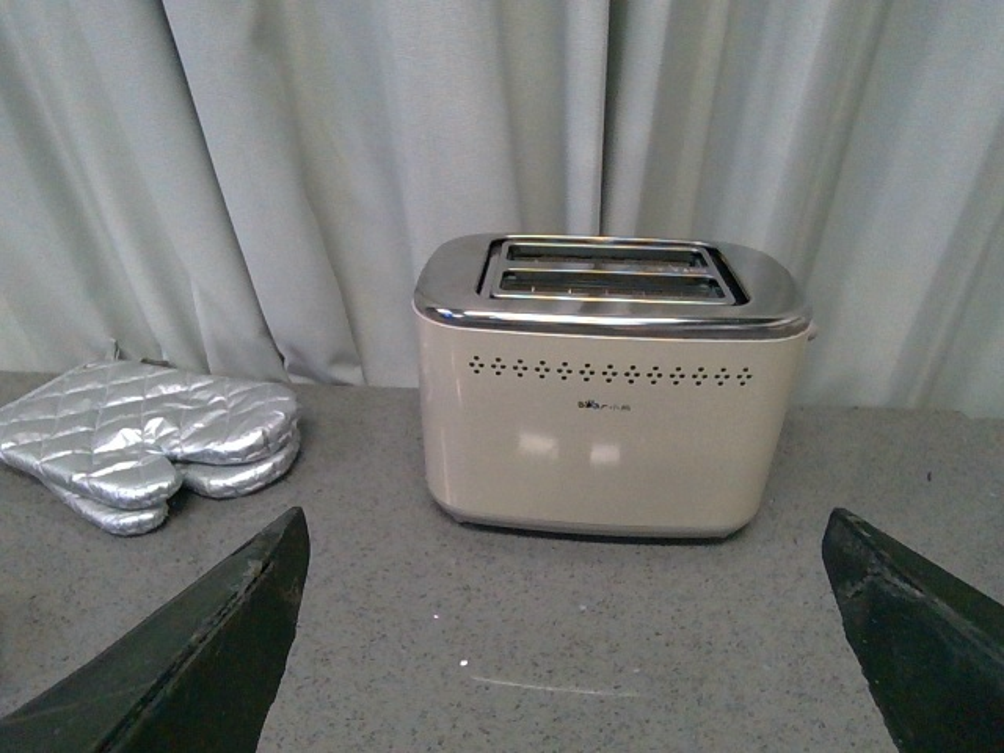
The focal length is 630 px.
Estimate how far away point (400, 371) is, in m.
0.665
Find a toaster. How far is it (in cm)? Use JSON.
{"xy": [612, 394], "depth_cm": 38.5}
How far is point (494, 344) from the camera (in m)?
0.371
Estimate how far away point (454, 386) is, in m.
0.393
